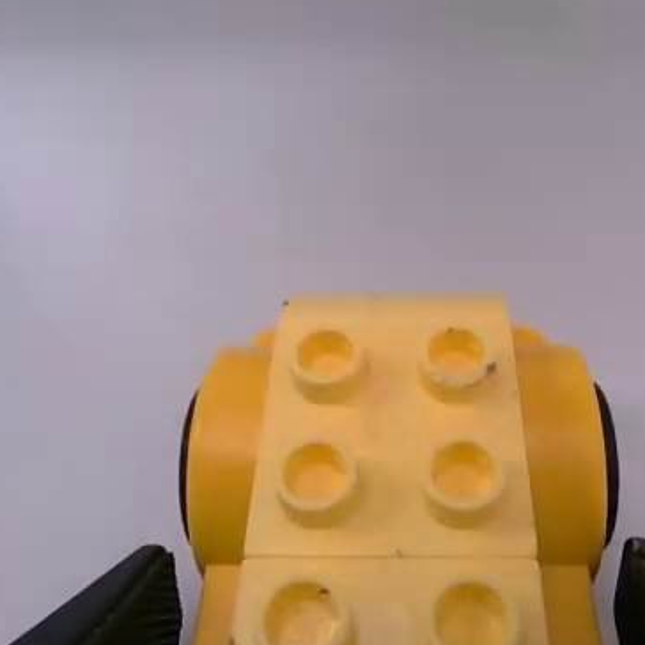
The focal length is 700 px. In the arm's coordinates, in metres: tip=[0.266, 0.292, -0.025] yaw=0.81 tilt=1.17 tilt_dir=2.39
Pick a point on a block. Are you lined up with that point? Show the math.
Block: at (390, 442)
Where the gripper would land, going straight down: (395, 581)
Error right in the image ≈ 0.000 m
Error up in the image ≈ 0.003 m
Image right, in the arm's axes = (cos(yaw), sin(yaw)) = (cos(0.81), sin(0.81)) = (0.689, 0.724)
Image up, in the arm's axes = (-sin(yaw), cos(yaw)) = (-0.724, 0.689)
Move = error right × image right + error up × image up = 0.000 × (0.689, 0.724) + 0.003 × (-0.724, 0.689) = (-0.002, 0.002) m
Target = tip + move = (0.266, 0.292) + (-0.002, 0.002) = (0.264, 0.294) m
Distance to move = √((-0.002)² + 0.002²) = 0.003 m
Lined up (within 0.02 m)? 0.003 < 0.02, so yes
